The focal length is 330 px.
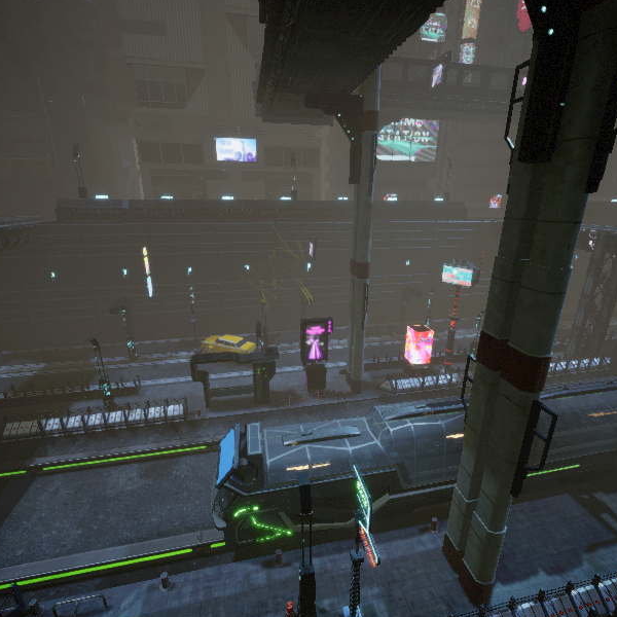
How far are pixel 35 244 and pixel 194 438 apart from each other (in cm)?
2422

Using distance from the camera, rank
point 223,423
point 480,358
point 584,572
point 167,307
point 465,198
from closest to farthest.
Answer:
point 480,358, point 584,572, point 223,423, point 167,307, point 465,198

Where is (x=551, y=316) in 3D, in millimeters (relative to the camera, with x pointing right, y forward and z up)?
(6370, 8466, -201)

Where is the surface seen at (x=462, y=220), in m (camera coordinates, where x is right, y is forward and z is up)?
(17.89, 37.79, 10.21)

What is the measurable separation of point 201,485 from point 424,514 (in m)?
12.1

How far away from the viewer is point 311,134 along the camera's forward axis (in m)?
49.4

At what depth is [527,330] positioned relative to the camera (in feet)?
29.3

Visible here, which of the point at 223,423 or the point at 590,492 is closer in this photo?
the point at 590,492

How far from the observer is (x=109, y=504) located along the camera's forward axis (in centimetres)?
1762

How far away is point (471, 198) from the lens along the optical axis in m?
48.1

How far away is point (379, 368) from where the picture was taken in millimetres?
28849

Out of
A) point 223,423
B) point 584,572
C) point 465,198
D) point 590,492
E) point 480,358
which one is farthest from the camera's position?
point 465,198

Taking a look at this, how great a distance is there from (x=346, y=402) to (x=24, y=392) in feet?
75.3

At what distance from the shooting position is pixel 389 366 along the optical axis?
29001 millimetres

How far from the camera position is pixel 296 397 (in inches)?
942

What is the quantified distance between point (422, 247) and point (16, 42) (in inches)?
1893

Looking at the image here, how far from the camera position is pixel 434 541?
47.2ft

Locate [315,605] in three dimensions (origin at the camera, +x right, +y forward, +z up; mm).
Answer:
(245, 11507, -10346)

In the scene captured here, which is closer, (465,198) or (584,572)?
(584,572)

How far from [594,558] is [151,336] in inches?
1439

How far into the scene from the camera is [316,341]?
2402 centimetres

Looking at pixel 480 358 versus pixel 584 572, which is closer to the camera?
pixel 480 358

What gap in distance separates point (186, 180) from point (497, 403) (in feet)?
149
